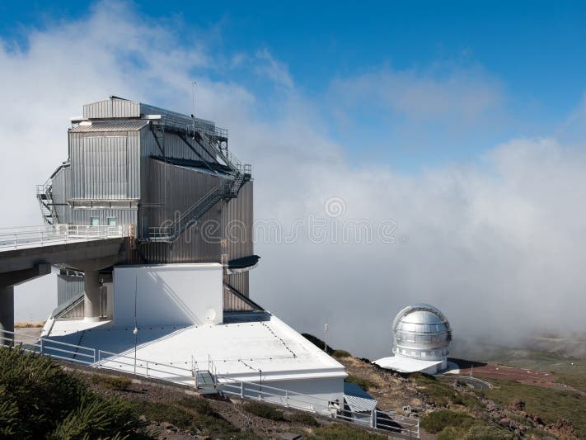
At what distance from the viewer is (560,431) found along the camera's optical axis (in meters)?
23.3

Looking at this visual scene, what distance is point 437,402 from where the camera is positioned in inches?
953

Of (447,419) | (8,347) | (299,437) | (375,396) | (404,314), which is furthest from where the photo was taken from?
(404,314)

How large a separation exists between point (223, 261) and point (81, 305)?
7.26 meters

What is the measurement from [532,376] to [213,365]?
44.9m

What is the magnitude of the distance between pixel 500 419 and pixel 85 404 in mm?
18527

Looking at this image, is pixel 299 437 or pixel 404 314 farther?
pixel 404 314

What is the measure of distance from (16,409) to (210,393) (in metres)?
7.80

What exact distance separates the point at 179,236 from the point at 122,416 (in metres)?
16.8

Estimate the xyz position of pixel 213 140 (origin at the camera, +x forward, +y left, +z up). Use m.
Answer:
(30.85, 4.90, 4.84)

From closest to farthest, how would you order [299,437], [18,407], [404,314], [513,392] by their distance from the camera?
[18,407] < [299,437] < [513,392] < [404,314]

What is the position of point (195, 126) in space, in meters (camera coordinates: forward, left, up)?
(29.30, 5.66, 5.42)

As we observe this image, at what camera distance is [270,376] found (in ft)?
53.3

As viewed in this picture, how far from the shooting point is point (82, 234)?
24.0 meters

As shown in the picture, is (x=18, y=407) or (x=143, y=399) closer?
(x=18, y=407)

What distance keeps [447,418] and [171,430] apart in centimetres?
1116

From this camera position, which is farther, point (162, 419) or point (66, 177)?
point (66, 177)

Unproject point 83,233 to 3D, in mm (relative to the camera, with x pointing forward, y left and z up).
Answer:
(23706, 9896, -621)

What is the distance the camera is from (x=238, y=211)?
28.3m

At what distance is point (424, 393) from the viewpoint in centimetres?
2552

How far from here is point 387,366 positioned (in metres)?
41.4

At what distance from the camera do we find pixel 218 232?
26275 millimetres

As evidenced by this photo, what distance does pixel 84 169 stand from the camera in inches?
937
